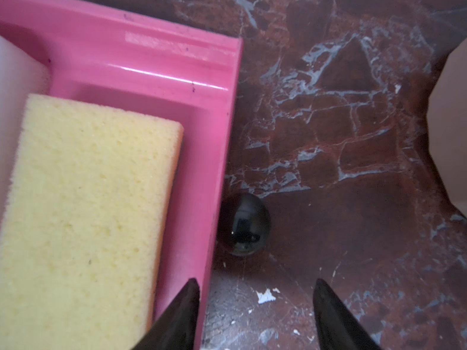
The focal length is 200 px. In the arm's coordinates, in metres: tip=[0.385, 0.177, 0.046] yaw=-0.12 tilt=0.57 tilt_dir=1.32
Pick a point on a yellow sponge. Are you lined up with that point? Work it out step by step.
Yellow sponge: pixel (70, 294)
Going straight down, the gripper lands at: (251, 262)
Error right in the picture ≈ -0.087 m
Error up in the picture ≈ -0.003 m
Picture right, in the arm's axes = (cos(yaw), sin(yaw)) = (cos(-0.12), sin(-0.12)) = (0.993, -0.120)
Picture up, in the arm's axes = (-sin(yaw), cos(yaw)) = (0.120, 0.993)
Move = error right * picture right + error up * picture up = -0.087 * (0.993, -0.120) + (-0.003) * (0.120, 0.993) = (-0.087, 0.007) m
Target = tip + move = (0.385, 0.177) + (-0.087, 0.007) = (0.298, 0.184) m
Distance to move = sqrt((-0.087)^2 + 0.007^2) = 0.087 m
Lined up (within 0.02 m)? 0.087 >= 0.02, so no
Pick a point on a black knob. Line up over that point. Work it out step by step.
Black knob: pixel (244, 223)
Going straight down, the gripper lands at: (251, 262)
Error right in the picture ≈ -0.005 m
Error up in the picture ≈ 0.026 m
Picture right, in the arm's axes = (cos(yaw), sin(yaw)) = (cos(-0.12), sin(-0.12)) = (0.993, -0.120)
Picture up, in the arm's axes = (-sin(yaw), cos(yaw)) = (0.120, 0.993)
Move = error right * picture right + error up * picture up = -0.005 * (0.993, -0.120) + 0.026 * (0.120, 0.993) = (-0.002, 0.026) m
Target = tip + move = (0.385, 0.177) + (-0.002, 0.026) = (0.383, 0.203) m
Distance to move = sqrt((-0.002)^2 + 0.026^2) = 0.026 m
Lined up before the move (within 0.02 m)? 0.026 >= 0.02, so no
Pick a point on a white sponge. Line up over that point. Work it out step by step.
White sponge: pixel (18, 82)
Going straight down, the gripper lands at: (251, 262)
Error right in the picture ≈ -0.118 m
Error up in the picture ≈ 0.092 m
Picture right, in the arm's axes = (cos(yaw), sin(yaw)) = (cos(-0.12), sin(-0.12)) = (0.993, -0.120)
Picture up, in the arm's axes = (-sin(yaw), cos(yaw)) = (0.120, 0.993)
Move = error right * picture right + error up * picture up = -0.118 * (0.993, -0.120) + 0.092 * (0.120, 0.993) = (-0.106, 0.106) m
Target = tip + move = (0.385, 0.177) + (-0.106, 0.106) = (0.279, 0.283) m
Distance to move = sqrt((-0.106)^2 + 0.106^2) = 0.150 m
Lined up before the move (within 0.02 m)? 0.150 >= 0.02, so no
